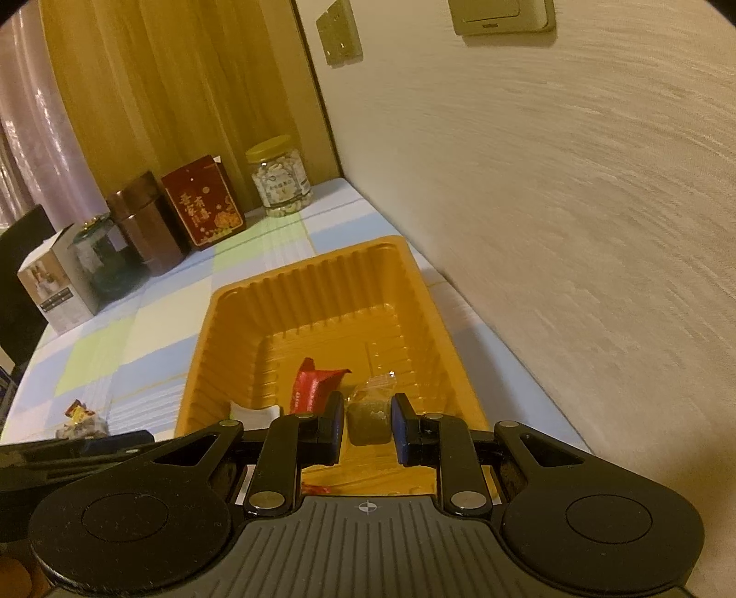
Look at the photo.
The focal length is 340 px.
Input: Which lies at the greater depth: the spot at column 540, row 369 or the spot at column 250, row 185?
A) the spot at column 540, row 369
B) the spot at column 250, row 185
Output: B)
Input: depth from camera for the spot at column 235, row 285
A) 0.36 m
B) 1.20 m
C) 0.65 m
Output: A)
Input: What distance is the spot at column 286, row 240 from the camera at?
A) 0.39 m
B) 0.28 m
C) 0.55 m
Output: C)
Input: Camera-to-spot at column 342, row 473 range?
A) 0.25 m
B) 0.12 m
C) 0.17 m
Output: A)
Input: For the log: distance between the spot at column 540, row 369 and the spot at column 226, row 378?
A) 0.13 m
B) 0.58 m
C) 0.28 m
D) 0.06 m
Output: C)
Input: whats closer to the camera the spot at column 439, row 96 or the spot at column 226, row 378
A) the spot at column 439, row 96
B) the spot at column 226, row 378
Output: A)
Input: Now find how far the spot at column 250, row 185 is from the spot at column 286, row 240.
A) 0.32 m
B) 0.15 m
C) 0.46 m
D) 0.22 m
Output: D)
